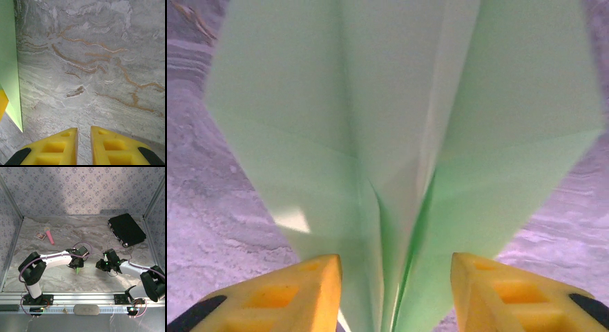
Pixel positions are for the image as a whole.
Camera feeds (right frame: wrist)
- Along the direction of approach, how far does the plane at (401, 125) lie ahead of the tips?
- 3.0 cm
